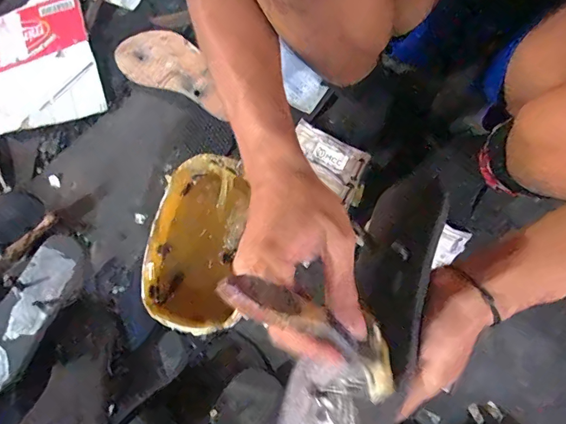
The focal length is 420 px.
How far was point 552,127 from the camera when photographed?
0.887 ft

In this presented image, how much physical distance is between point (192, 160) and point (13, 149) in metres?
0.297

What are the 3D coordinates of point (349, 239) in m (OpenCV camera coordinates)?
(0.044, 0.018, 0.272)

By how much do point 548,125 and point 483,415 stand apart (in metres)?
0.383

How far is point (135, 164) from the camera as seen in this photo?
0.607 metres

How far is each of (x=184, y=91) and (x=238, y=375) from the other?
1.289ft

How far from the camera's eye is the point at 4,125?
0.606 meters

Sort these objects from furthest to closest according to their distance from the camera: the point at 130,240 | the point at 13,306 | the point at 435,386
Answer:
1. the point at 130,240
2. the point at 13,306
3. the point at 435,386

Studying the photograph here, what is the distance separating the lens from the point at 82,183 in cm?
59.7

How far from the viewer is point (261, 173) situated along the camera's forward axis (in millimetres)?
297

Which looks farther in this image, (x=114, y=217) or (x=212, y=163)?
(x=114, y=217)

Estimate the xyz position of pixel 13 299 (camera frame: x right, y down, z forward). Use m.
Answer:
(-0.303, 0.099, 0.471)

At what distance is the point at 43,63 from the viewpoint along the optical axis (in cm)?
62.3

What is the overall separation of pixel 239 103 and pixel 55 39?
0.475m

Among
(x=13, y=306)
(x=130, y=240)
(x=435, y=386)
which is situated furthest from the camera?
(x=130, y=240)

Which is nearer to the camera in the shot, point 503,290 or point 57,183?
point 503,290

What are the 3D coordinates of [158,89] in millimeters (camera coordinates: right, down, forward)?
(-183, -180, 610)

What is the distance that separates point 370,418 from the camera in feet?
0.904

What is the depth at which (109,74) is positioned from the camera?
24.53 inches

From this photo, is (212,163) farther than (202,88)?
No

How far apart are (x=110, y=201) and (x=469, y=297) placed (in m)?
0.486

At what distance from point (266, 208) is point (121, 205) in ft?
1.269

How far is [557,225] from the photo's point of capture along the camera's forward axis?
31.9 centimetres
